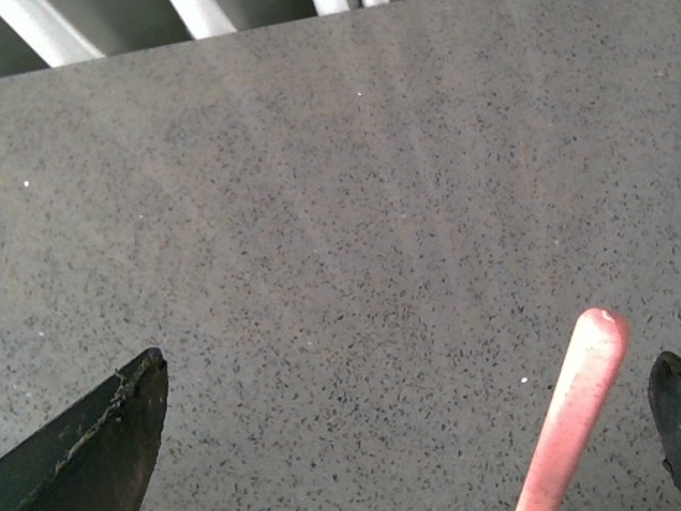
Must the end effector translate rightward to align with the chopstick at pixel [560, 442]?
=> Yep.
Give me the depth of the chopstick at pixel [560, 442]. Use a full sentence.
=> The estimated depth of the chopstick at pixel [560, 442] from the camera is 94 mm.
